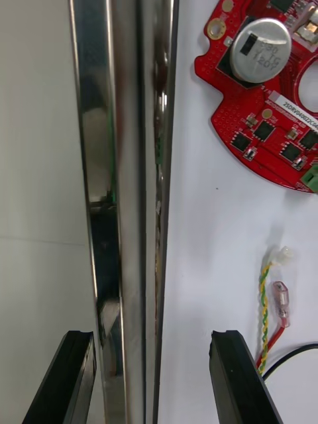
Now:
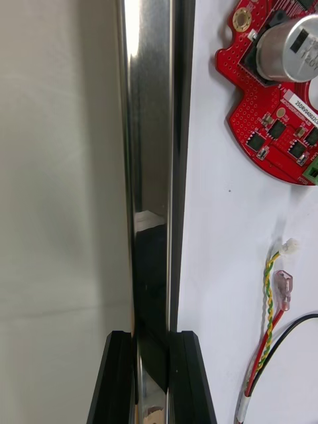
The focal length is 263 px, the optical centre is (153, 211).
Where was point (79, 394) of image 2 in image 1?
out of view
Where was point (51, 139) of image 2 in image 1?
out of view
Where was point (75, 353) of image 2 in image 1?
out of view
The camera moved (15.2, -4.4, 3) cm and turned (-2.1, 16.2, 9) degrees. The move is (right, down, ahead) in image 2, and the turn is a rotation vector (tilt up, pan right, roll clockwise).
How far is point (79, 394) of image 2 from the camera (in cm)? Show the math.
In image 1: out of view, so can't triangulate
Depth: about 17.6 cm
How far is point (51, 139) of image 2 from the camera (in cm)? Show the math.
In image 1: out of view, so can't triangulate
Depth: about 12.0 cm
